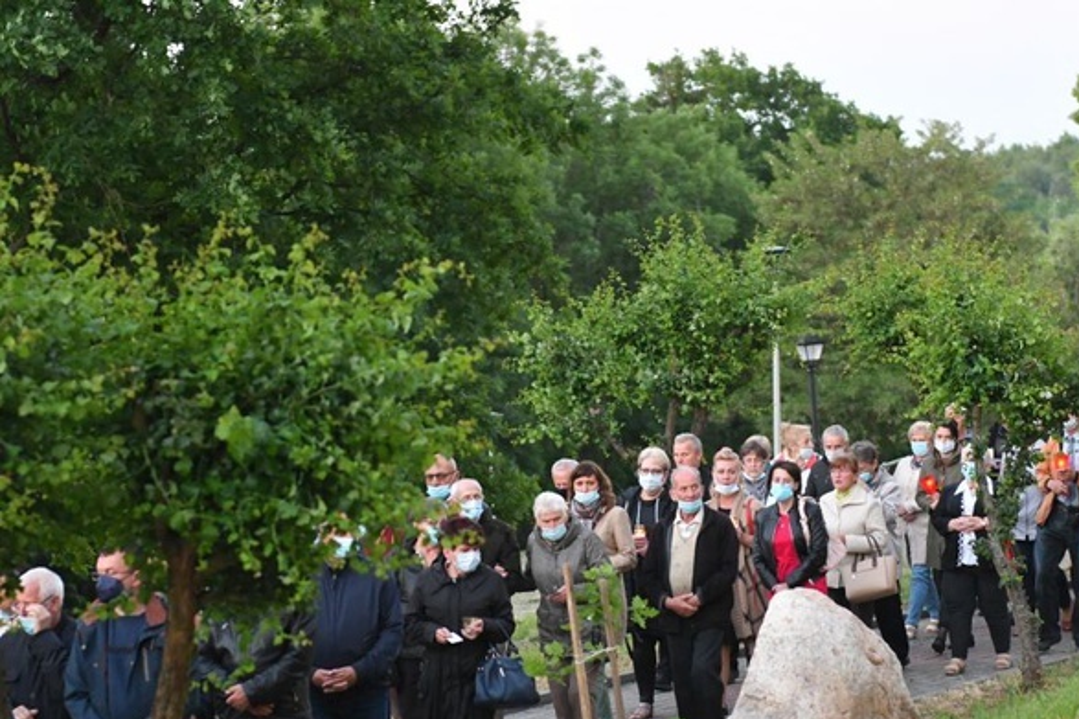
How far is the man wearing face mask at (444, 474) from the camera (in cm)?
1604.7
